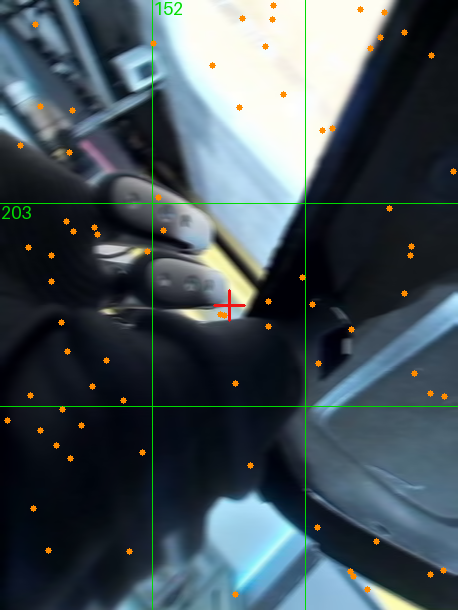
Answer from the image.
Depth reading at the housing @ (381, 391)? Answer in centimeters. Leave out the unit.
11.5
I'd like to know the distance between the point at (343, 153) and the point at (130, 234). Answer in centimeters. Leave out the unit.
6.3
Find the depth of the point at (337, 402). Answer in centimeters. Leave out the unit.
13.3
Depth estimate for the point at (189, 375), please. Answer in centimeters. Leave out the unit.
6.0
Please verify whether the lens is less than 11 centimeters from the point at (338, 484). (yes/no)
no
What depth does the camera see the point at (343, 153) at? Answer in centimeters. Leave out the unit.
6.9
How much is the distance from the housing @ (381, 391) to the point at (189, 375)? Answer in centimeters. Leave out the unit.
8.8
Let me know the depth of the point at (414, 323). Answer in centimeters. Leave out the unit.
9.4
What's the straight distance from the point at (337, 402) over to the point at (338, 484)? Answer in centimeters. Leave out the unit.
7.8
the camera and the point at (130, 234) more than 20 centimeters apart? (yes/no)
no
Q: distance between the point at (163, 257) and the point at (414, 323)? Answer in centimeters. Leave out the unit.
8.4
